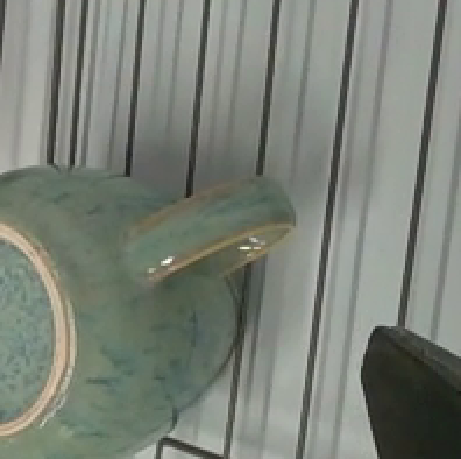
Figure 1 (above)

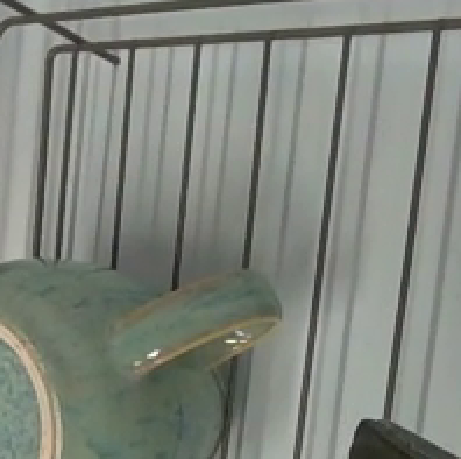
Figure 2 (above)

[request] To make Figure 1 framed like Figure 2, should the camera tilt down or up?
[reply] up
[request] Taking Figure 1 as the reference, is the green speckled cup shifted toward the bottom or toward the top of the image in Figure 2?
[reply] toward the bottom
